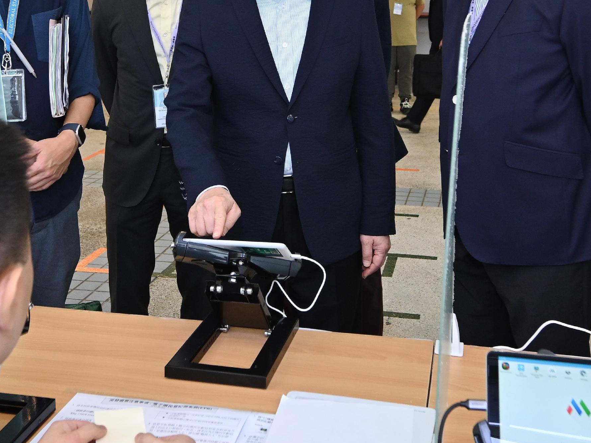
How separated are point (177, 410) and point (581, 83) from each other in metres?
1.16

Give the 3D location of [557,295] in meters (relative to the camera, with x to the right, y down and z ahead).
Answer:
(0.61, 0.17, 2.09)

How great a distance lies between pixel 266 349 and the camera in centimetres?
168

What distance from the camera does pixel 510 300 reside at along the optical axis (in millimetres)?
2128

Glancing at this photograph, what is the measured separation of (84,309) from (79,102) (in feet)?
1.83

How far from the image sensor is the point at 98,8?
3018 mm

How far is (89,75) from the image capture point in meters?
2.42

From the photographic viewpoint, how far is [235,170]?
221 cm

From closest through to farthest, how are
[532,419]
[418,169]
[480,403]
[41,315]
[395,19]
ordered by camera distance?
[532,419], [480,403], [41,315], [418,169], [395,19]

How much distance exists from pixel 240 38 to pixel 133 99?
2.81ft

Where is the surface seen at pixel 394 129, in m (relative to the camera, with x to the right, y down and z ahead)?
(0.26, -0.25, 2.35)

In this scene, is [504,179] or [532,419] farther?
[504,179]

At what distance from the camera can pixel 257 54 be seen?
2.13 meters

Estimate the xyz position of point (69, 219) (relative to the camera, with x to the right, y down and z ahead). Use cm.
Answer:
(-63, -1, 246)

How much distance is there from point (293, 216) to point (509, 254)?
532 mm

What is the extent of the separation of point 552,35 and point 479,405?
0.95m

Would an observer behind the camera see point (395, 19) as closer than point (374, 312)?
No

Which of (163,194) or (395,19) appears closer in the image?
(163,194)

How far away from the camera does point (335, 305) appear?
2.30 meters

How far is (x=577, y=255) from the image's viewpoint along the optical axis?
2.05m

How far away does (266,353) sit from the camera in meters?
1.66

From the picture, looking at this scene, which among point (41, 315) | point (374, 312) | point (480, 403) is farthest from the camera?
point (374, 312)

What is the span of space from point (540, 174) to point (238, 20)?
80 cm
